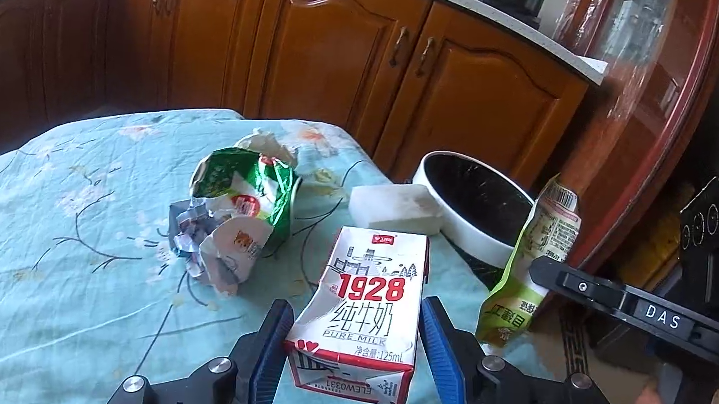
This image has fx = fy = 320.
- farther from camera (the white block @ column 395, row 207 vs the dented milk carton @ column 360, row 310): The white block
- the dented milk carton @ column 360, row 310 - width: 4.2cm
